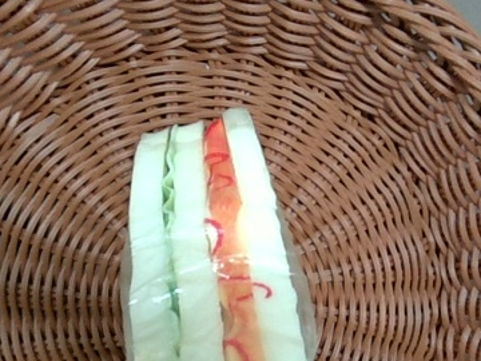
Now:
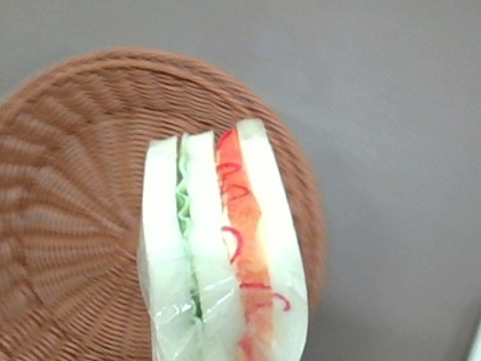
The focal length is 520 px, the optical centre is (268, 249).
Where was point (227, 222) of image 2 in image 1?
moved
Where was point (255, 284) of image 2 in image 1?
moved
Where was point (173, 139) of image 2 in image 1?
moved
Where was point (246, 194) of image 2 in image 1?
moved
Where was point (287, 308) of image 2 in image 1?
moved
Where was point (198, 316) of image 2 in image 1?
moved
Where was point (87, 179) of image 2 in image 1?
[122, 162]
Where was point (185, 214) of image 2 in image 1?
moved
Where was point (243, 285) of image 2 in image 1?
moved
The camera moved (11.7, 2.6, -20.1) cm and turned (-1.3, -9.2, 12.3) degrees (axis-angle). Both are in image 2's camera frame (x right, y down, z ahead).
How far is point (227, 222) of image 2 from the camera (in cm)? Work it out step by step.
In image 1: it moved, so can't triangulate
Depth by eye ~ 16.4 cm
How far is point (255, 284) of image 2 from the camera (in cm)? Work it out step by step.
In image 1: it moved, so can't triangulate
Depth by eye ~ 15.3 cm
